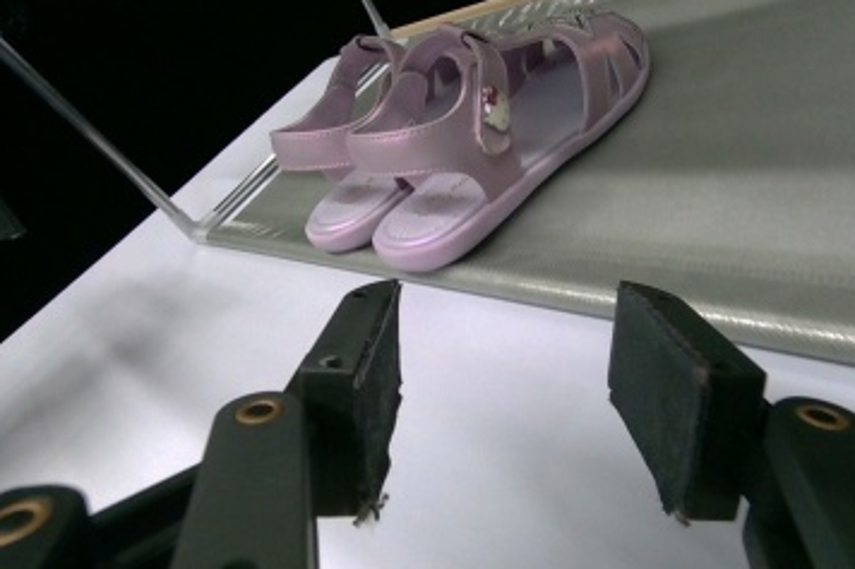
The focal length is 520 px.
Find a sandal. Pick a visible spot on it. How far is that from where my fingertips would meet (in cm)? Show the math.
Where the fingertips would meet: pixel (497, 311), depth ≈ 11.2 cm
Sandal: pixel (553, 80), depth ≈ 27.2 cm
Ahead = object depth - fingertip depth = 27.2 - 11.2 = 16.0 cm
Right of the fingertips ≈ 4.2 cm
Down from the fingertips ≈ -11.1 cm
Total distance = √(ahead² + right² + down²) = √(16.0² + 4.2² + (-11.1)²) = 19.9 cm
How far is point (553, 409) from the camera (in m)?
0.157
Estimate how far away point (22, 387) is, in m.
0.379
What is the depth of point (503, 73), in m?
0.204
